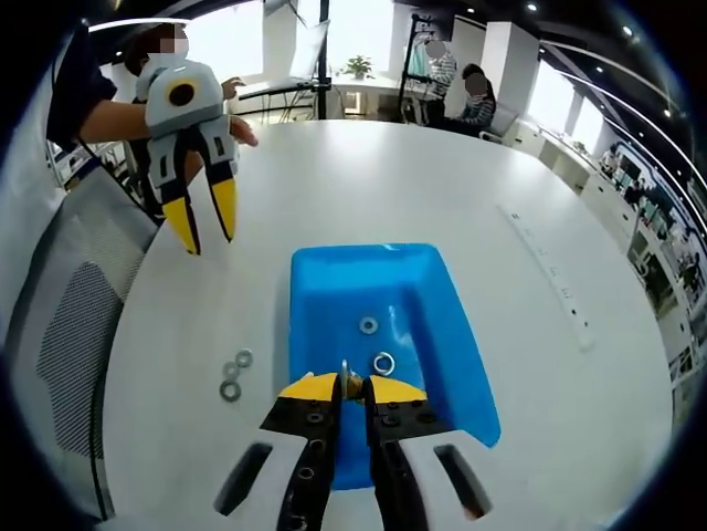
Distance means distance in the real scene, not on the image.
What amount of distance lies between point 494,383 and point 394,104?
113.86 inches

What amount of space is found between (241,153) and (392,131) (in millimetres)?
410

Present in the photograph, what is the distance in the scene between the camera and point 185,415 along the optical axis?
13.0 cm

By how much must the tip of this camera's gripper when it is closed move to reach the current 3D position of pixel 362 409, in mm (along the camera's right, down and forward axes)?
(2, 42, 28)

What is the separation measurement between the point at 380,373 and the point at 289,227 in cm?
20.0

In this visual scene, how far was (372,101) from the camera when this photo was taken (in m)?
2.269

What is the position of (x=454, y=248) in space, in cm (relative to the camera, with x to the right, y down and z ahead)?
(12.6, -2.9, 27.5)

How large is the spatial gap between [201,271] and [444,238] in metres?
0.301

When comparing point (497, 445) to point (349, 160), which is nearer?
point (497, 445)

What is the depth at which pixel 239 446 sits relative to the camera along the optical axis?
4.91 inches

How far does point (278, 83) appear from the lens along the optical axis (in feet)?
1.965

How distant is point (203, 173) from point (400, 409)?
0.512m

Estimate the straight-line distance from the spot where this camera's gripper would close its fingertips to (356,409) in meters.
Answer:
0.051

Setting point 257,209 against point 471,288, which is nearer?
point 471,288

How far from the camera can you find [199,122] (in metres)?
0.151

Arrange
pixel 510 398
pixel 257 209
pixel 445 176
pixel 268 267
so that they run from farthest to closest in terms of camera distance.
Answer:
pixel 445 176, pixel 257 209, pixel 268 267, pixel 510 398

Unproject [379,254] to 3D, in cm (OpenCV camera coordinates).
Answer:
(2.1, -1.4, 19.5)

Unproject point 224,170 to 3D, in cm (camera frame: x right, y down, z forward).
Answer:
(-10.8, -8.4, 16.0)

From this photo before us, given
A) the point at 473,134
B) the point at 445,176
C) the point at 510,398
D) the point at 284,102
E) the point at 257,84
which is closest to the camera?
the point at 510,398

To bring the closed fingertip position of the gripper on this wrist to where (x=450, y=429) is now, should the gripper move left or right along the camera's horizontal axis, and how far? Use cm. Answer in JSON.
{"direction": "right", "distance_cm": 2.8}

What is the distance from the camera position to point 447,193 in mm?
365

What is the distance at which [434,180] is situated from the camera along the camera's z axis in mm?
388

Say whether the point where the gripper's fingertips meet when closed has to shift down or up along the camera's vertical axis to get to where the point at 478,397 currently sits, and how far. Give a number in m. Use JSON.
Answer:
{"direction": "down", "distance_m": 0.022}

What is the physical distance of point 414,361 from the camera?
0.181 metres

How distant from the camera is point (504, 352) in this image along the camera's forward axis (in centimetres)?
18.8

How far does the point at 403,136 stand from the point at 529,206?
36.9 centimetres

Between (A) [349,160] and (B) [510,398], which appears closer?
(B) [510,398]
